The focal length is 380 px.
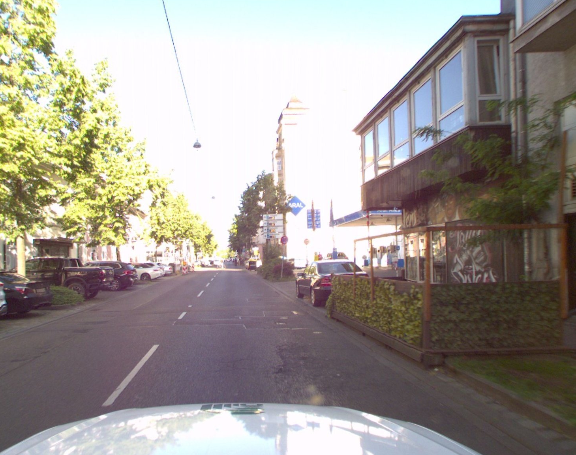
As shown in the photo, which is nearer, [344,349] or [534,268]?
[344,349]

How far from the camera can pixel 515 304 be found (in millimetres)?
5708

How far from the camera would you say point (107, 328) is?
8267 millimetres

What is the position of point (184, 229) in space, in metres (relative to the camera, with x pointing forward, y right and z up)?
(49.79, -14.09, -0.21)

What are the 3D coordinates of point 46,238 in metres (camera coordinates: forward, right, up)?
(22.46, -15.52, -0.64)

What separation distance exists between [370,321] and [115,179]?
19.5 m

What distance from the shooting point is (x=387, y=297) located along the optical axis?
263 inches

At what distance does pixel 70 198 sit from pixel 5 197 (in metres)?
13.1

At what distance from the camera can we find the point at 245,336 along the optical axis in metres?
7.44

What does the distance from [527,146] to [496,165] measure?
696 millimetres

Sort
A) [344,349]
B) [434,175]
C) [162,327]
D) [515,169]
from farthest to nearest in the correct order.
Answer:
[434,175], [515,169], [162,327], [344,349]

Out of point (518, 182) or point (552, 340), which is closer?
point (552, 340)

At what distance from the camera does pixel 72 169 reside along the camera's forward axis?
12.9 metres

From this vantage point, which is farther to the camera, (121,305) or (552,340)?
(121,305)

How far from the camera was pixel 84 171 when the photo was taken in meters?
13.5

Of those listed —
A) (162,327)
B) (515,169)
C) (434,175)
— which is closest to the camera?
(162,327)

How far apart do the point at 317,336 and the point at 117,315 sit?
6.24m

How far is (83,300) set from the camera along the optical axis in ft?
43.8

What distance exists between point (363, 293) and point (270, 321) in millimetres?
2634

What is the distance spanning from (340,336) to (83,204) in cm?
2168

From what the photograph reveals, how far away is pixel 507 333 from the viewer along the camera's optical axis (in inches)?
225

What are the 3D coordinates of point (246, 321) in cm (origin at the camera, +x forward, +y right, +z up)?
(913, -106, -226)

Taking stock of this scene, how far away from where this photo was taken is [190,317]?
9698 mm
